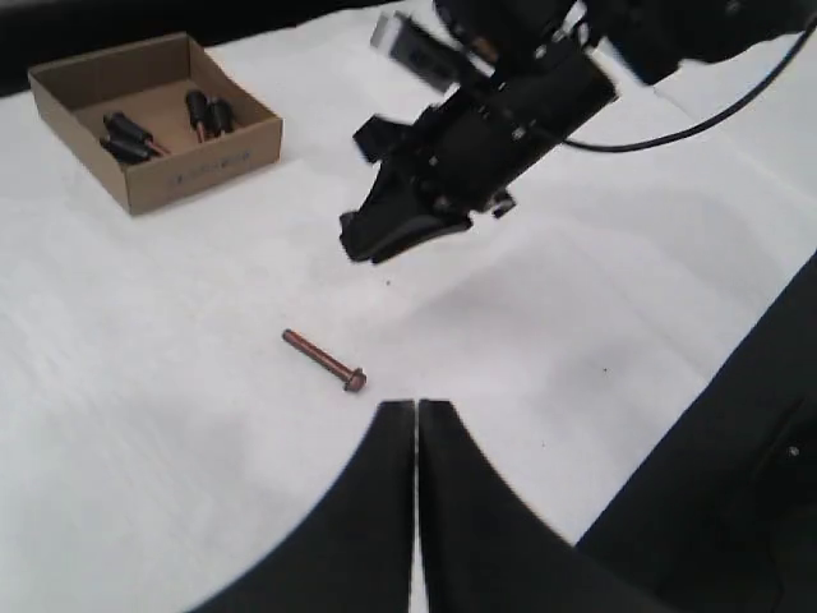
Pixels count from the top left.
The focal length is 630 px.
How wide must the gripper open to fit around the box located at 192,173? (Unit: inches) 6.1
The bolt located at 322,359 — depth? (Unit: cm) 47.2
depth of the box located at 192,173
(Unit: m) 0.535
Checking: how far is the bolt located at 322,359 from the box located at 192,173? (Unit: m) 0.201
